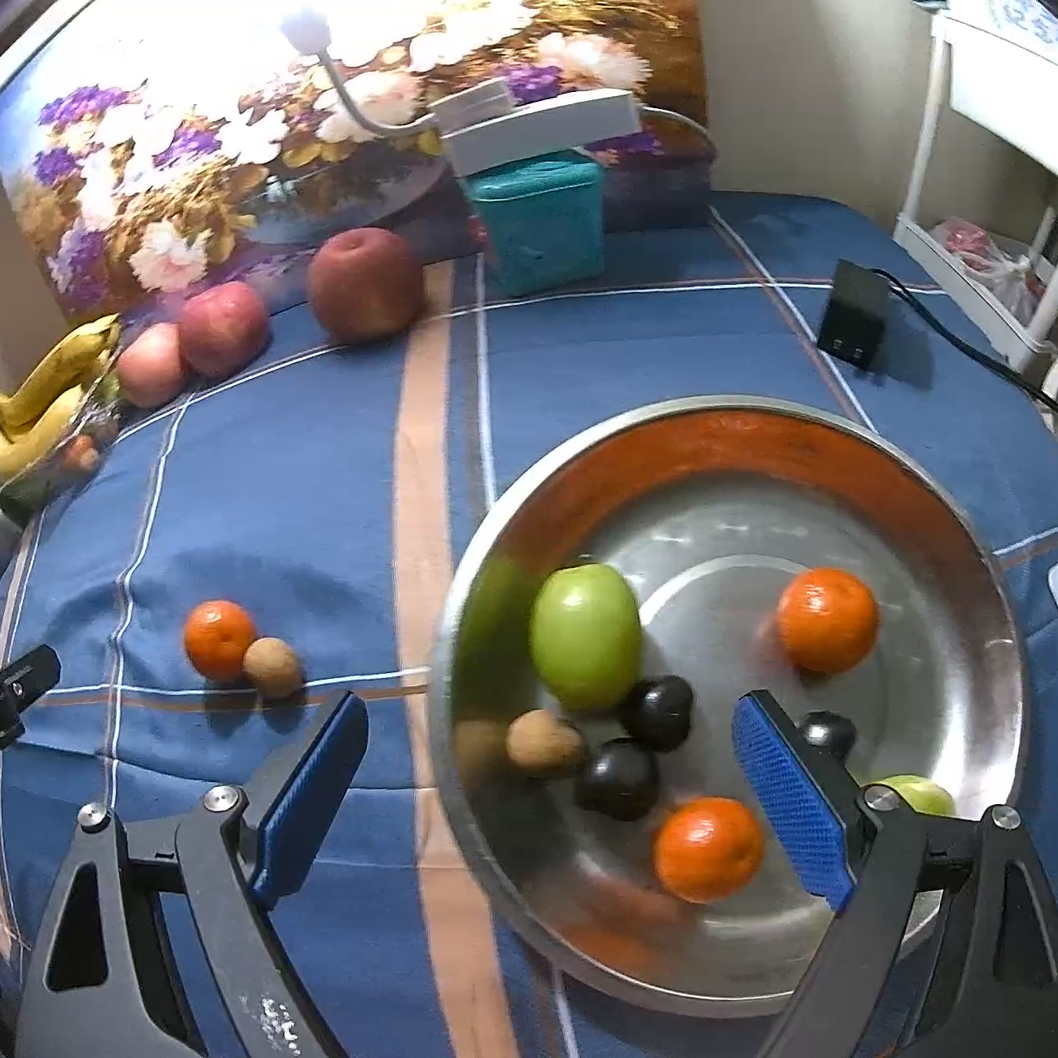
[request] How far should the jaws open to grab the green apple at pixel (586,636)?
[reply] 1.5in
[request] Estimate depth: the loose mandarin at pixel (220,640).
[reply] 7.2in
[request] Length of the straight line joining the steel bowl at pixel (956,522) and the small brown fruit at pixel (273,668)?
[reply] 11.7in
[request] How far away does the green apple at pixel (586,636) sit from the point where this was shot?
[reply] 6.2in
